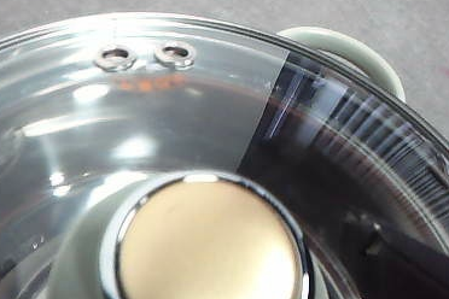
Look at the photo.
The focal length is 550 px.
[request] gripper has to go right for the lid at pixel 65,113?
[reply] No
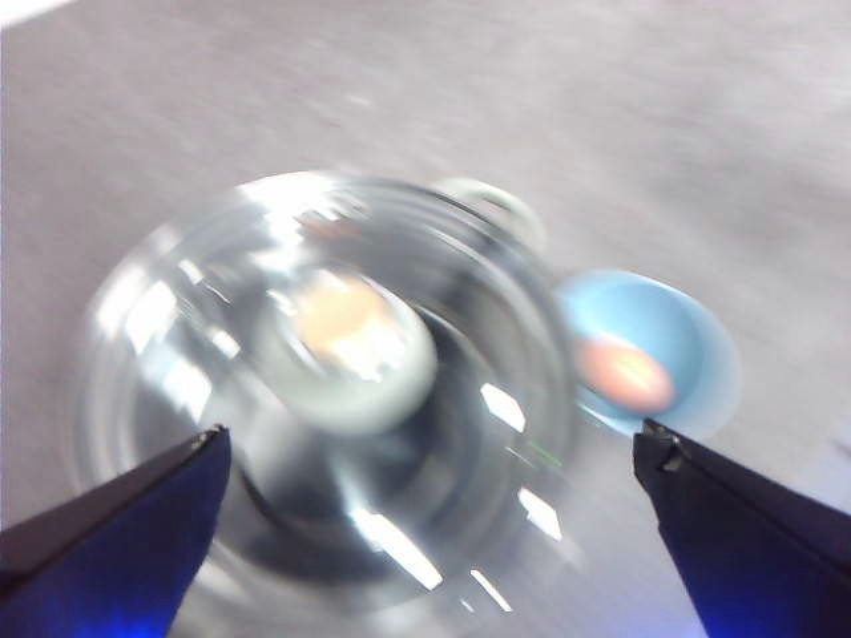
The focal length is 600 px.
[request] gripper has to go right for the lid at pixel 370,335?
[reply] No
